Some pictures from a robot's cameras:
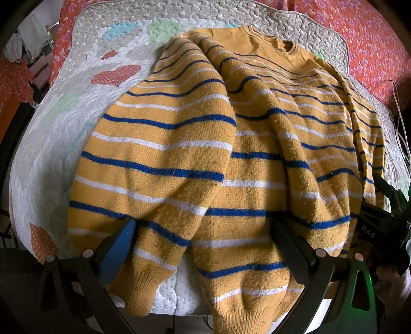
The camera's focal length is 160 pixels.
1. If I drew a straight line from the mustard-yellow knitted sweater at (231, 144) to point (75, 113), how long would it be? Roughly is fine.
approx. 8 inches
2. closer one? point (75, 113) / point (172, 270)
point (172, 270)
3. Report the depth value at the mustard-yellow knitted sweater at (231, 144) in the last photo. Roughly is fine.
approx. 4 inches
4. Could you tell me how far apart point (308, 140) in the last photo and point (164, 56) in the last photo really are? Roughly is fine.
approx. 10 inches
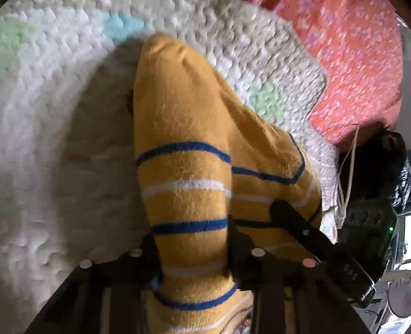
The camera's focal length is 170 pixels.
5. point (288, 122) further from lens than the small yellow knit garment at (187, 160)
yes
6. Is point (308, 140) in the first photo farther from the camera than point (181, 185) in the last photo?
yes
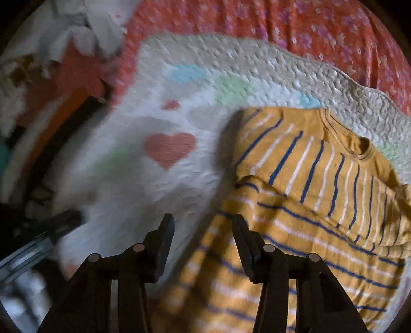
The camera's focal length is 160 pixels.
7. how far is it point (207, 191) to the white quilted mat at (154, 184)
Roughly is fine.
approx. 3 inches
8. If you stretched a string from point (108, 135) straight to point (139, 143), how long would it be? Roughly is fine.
approx. 4 inches
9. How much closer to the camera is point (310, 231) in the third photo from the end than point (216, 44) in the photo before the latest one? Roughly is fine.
4 inches
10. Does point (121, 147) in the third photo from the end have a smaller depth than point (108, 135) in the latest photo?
yes
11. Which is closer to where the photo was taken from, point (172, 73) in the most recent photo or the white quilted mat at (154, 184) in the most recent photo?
the white quilted mat at (154, 184) in the most recent photo
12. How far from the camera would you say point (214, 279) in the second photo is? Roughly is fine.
approx. 3 inches
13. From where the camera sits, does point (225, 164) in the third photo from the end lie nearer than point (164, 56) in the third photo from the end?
yes
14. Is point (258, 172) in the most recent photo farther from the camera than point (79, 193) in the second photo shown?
yes
